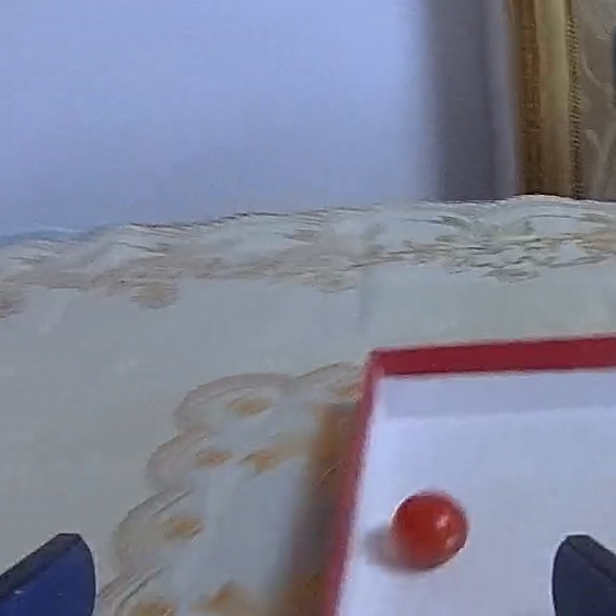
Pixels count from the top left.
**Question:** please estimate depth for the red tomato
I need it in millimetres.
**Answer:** I'd say 270mm.

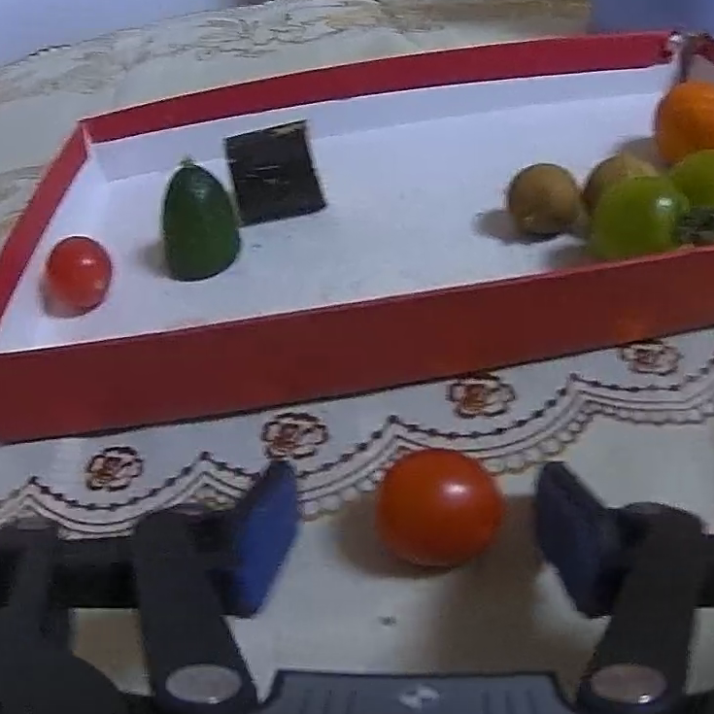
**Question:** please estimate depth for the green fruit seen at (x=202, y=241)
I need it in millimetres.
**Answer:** I'd say 248mm.

